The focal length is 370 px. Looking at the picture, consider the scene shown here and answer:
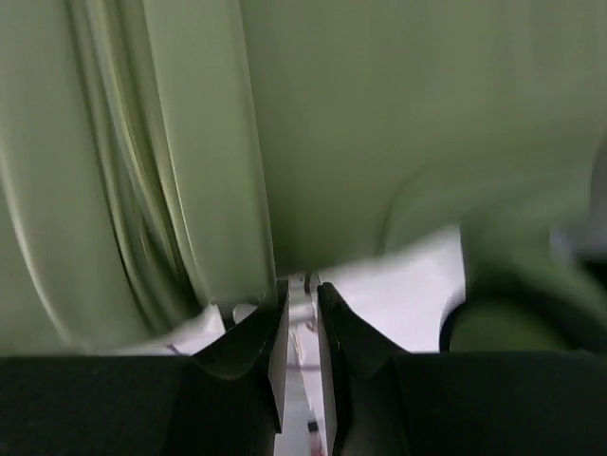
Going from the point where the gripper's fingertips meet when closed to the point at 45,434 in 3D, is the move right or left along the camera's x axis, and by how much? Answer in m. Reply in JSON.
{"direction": "left", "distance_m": 0.019}

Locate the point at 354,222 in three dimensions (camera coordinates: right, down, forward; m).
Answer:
(0.018, -0.004, 0.141)

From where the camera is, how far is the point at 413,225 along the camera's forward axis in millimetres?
144

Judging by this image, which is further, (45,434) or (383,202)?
(383,202)

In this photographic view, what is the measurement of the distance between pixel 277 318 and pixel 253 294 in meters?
0.03

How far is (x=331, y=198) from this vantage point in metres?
0.14

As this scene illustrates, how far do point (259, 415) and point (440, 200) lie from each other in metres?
0.11

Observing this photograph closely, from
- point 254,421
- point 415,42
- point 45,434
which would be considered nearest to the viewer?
point 45,434

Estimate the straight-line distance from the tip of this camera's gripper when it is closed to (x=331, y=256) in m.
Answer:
0.02

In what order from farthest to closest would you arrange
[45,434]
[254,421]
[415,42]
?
1. [415,42]
2. [254,421]
3. [45,434]

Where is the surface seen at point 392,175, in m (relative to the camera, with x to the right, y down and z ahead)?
(0.031, -0.021, 0.135)

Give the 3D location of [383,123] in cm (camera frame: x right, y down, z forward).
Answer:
(2.6, -3.7, 12.6)

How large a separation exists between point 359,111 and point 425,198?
0.136ft

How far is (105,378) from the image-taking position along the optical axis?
0.03 metres

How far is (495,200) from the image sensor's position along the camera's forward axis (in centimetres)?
14.5

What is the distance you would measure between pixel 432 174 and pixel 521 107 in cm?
3.8

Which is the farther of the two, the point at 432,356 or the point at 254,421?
the point at 254,421

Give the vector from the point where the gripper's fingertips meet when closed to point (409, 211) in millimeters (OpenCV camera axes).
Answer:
(41, -30, -7)

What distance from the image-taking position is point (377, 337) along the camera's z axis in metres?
0.09

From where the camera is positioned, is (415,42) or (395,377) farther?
(415,42)

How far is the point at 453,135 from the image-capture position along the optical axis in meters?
0.13

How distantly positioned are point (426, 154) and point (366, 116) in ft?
0.09

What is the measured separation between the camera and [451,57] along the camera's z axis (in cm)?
12.2

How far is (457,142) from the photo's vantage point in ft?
0.44

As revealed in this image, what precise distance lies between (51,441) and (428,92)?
12.9cm

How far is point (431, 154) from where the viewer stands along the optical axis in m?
0.13
